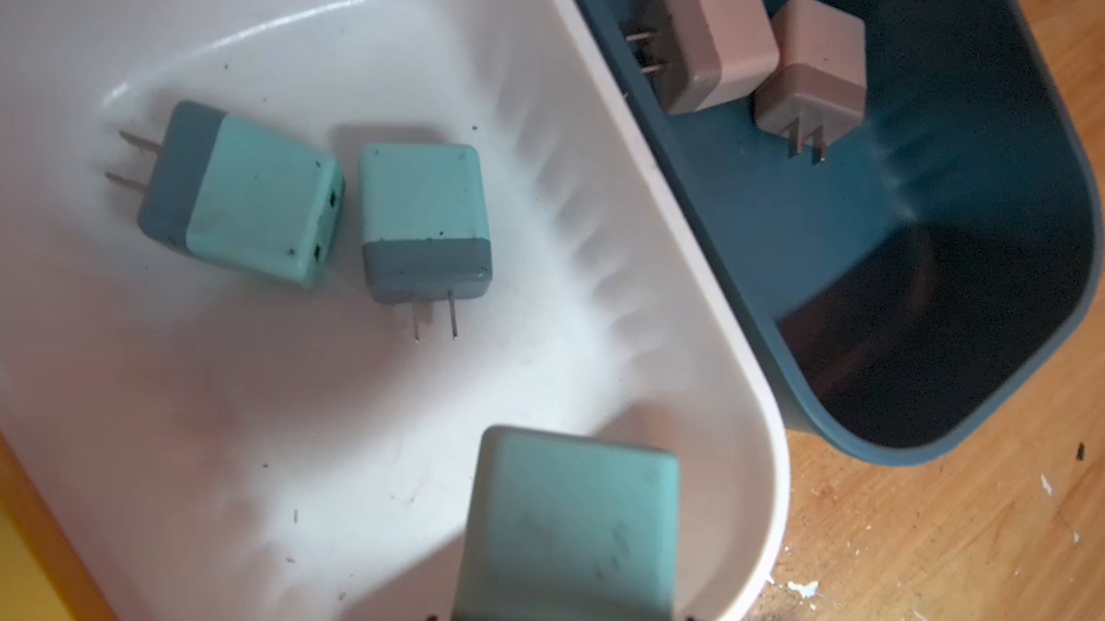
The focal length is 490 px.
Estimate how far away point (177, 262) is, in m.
0.16
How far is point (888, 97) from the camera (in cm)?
23.8
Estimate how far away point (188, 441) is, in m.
0.16
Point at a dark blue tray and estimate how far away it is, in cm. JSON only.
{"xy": [906, 264], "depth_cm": 24.5}
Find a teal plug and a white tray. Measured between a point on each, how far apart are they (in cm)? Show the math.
Teal plug: pixel (242, 191), depth ≈ 14.7 cm
White tray: pixel (203, 403), depth ≈ 16.2 cm
Offset across the image ≈ 6.5 cm
Depth offset = 16.2 − 14.7 = 1.5 cm
Distance = √(offset across the image² + depth offset²) = √(6.5² + 1.5²) = 6.7 cm
